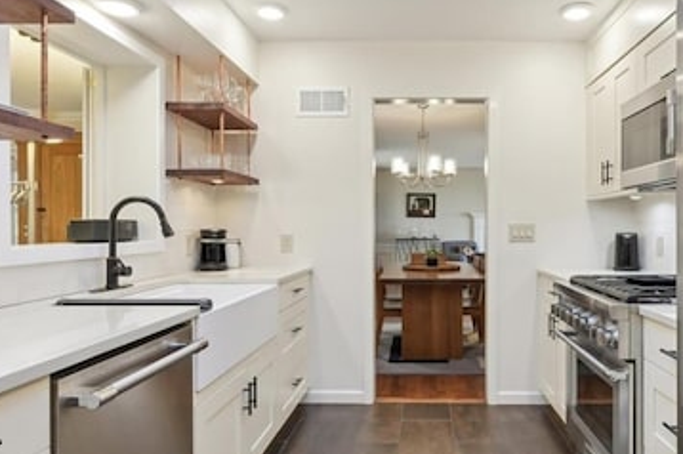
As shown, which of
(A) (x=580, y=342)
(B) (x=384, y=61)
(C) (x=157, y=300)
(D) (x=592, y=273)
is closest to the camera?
(C) (x=157, y=300)

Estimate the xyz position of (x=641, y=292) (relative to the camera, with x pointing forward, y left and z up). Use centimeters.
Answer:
(191, -122, -27)

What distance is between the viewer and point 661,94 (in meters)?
2.01

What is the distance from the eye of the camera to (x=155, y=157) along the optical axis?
2780 mm

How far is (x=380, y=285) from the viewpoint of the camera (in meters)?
5.23

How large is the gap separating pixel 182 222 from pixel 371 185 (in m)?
1.19

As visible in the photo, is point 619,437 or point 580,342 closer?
point 619,437

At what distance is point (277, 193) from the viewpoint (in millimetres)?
3576

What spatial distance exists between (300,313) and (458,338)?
5.91 feet

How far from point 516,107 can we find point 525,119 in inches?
4.0

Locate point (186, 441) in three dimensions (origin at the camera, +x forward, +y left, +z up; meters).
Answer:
(1.69, 0.47, -0.67)

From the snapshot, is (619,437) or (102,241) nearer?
(619,437)

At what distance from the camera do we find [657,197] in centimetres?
287

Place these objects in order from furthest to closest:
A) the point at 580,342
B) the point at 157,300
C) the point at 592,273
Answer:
the point at 592,273 → the point at 580,342 → the point at 157,300

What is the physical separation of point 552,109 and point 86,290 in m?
2.86

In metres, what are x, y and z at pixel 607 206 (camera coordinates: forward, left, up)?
(3.22, -1.81, 0.14)

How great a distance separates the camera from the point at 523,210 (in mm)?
3315

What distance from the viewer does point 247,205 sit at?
11.8 ft

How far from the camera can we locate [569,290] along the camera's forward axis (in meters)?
2.54

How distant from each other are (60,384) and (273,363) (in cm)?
157

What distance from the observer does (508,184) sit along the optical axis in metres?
3.32

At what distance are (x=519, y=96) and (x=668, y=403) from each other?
2.31 meters

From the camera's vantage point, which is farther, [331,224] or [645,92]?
[331,224]
